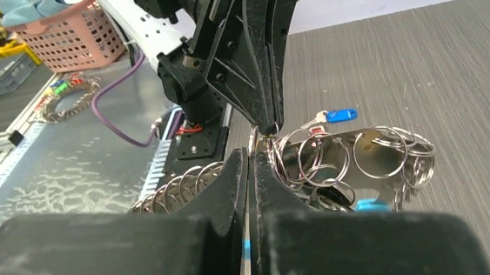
<question>How far are you from the blue-tagged key at (338, 115)? Measure from the fingertips.
1. 413 millimetres 2. 244 millimetres</question>
<answer>1.</answer>
